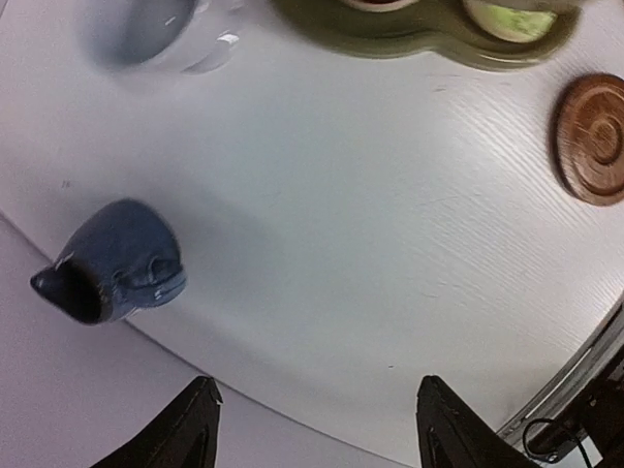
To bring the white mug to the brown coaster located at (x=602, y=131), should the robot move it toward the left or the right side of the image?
right

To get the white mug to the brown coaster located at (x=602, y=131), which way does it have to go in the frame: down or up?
down

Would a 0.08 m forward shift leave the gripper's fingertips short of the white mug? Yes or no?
yes

